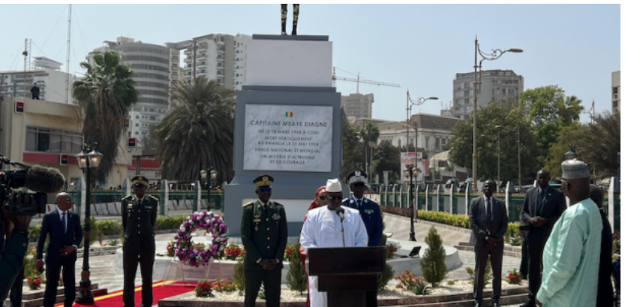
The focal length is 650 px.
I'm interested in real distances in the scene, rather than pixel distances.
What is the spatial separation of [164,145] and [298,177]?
2971cm

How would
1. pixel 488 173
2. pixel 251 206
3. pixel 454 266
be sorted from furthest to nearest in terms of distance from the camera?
pixel 488 173
pixel 454 266
pixel 251 206

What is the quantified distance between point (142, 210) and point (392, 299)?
4.08 meters

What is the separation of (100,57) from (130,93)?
292cm

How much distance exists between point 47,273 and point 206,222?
11.8ft

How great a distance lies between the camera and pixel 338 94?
16.2m

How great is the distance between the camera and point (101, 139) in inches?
1622

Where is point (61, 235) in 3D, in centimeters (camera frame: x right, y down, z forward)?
(-366, 119, 946)

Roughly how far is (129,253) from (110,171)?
3579 cm

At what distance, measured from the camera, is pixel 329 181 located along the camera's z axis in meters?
7.00

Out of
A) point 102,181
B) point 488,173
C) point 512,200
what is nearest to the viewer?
point 512,200

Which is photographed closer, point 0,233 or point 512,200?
point 0,233

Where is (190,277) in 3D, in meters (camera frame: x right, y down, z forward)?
(-2.44, 2.48, 13.00)

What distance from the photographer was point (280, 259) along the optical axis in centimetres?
814

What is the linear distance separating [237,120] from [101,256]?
732 centimetres

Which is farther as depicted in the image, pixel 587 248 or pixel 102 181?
pixel 102 181

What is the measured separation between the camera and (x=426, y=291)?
421 inches

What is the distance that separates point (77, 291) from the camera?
11.4 m

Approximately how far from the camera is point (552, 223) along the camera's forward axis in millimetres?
9548

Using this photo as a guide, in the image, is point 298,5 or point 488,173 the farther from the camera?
point 488,173

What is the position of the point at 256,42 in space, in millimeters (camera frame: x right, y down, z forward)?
(-1410, -2782, 16235)

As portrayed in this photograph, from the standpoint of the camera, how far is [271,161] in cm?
1603

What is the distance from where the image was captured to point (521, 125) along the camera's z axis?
65.7 m
